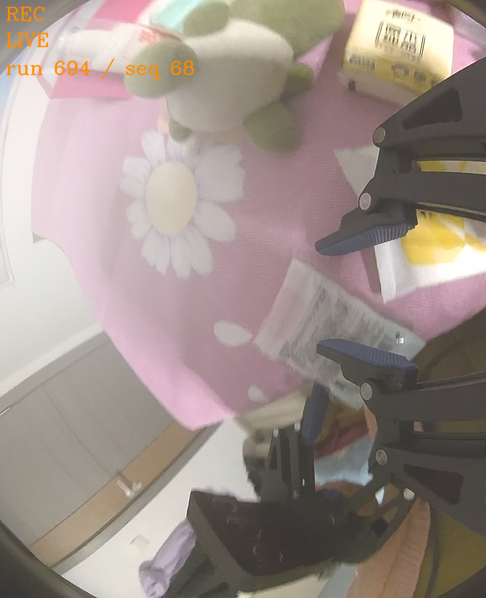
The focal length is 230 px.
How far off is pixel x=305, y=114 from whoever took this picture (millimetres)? 91
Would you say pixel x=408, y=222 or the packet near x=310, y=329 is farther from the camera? packet near x=310, y=329
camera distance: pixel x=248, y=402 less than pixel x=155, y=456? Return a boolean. True
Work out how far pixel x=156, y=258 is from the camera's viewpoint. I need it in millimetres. 183
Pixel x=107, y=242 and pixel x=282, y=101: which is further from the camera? pixel x=107, y=242
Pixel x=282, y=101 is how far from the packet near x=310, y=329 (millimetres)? 136
